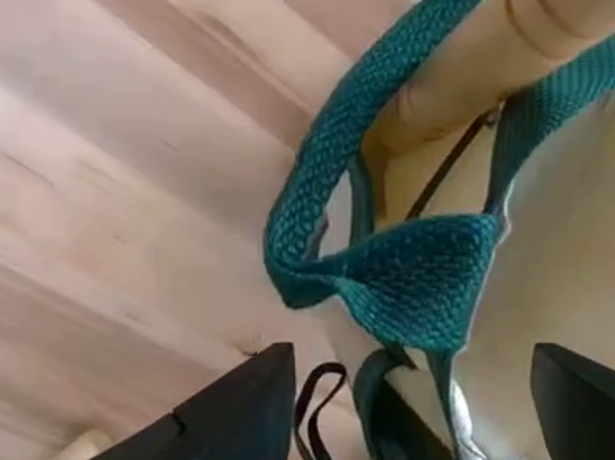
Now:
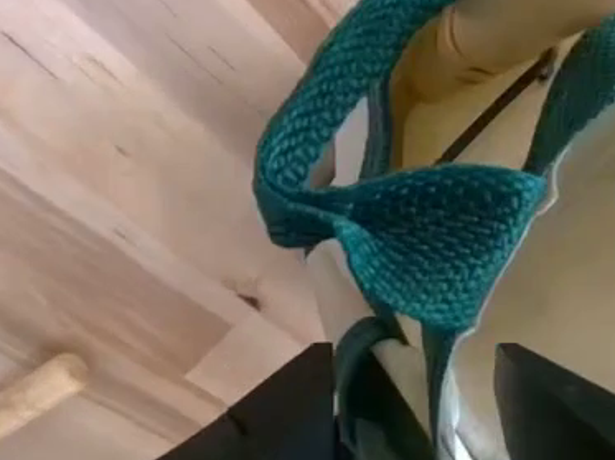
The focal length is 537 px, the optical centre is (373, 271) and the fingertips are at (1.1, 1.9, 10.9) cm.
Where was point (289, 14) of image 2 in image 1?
[254, 95]
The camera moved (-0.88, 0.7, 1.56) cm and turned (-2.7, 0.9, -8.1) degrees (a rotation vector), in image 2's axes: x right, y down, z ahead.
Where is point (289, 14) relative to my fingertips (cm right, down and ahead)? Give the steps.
Match in image 1: (254, 95)
Lens distortion: small
Corrected for the turn = (254, 95) rotated by (2.7, -0.9, 8.1) degrees = (271, 50)
Shift in y = 50 - 14 = 36 px
Pixels from centre = 50 - 271 = -221 px
Depth = (focal length * move down - pixels from centre * move ahead) / shift = (537 * 0.7 - (-221) * 1.56) / 36 = (375.9 - (-344.76)) / 36 = 720.66 / 36 = 20.0 cm
Right of the camera = (x - centre x) * depth / focal length = (289 - 373) * 20.0 / 537 = -3.1 cm
Down from the camera = (y - centre y) * depth / focal length = (14 - 271) * 20.0 / 537 = -9.6 cm
From the fingertips = (right, down, depth) - fingertips = (-3.1, -9.6, 20.0) - (1.1, 1.9, 10.9) = (-4.2, -11.5, 9.1) cm
Between the fingers? no
